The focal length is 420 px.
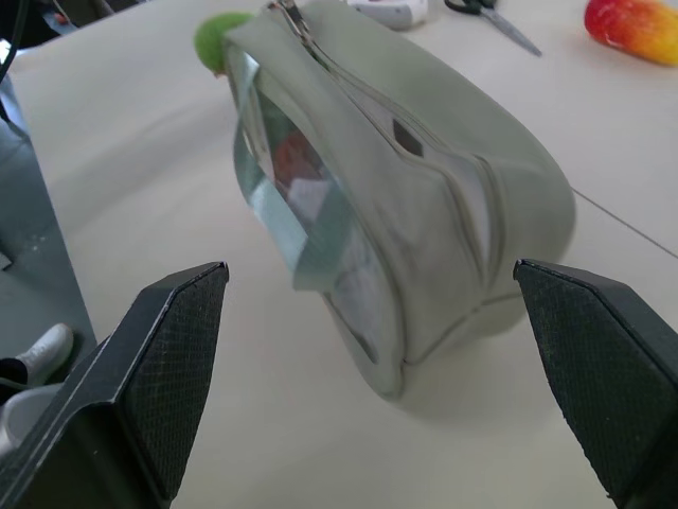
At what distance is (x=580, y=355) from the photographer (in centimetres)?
7.7

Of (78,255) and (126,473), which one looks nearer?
(126,473)

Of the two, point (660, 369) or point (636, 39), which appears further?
point (636, 39)

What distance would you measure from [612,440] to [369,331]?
0.488ft

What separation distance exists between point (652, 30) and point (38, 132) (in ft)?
2.281

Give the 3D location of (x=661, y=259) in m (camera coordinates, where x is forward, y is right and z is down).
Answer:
(0.293, 0.230, 0.004)

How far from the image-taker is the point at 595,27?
436 mm

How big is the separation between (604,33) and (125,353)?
54.7 centimetres

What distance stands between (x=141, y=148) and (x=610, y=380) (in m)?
0.494

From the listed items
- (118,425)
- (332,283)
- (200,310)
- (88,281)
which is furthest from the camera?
(88,281)

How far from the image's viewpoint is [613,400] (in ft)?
0.223

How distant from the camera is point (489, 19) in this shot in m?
0.527

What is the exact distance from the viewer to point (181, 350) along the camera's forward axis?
0.073m

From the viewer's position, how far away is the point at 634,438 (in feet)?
0.209

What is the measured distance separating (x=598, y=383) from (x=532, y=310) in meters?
0.027

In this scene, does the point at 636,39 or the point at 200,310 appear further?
the point at 636,39

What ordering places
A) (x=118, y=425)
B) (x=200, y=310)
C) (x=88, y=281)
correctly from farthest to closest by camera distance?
(x=88, y=281), (x=200, y=310), (x=118, y=425)

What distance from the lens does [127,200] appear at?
1.374ft

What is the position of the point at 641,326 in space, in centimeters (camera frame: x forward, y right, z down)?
(6.6, 4.9, 1.1)

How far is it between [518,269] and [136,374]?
0.085 metres

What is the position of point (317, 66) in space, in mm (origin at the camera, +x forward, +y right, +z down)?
(190, -8, -85)

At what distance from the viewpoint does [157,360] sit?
6.5 centimetres

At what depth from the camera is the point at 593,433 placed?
0.239 ft
